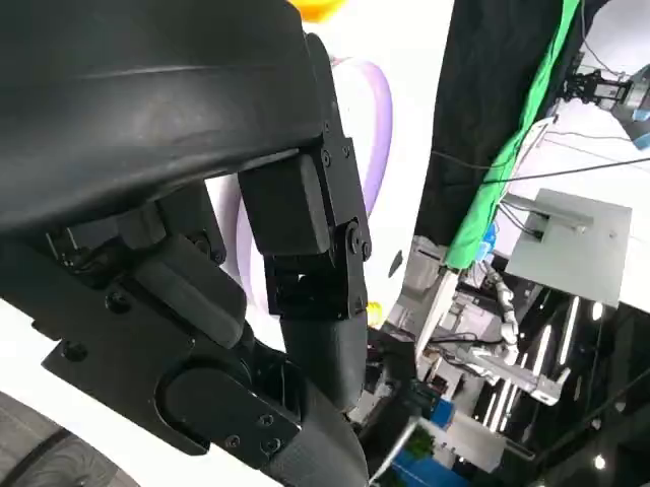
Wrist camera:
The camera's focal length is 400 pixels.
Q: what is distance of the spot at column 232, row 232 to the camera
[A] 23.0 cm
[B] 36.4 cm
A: A
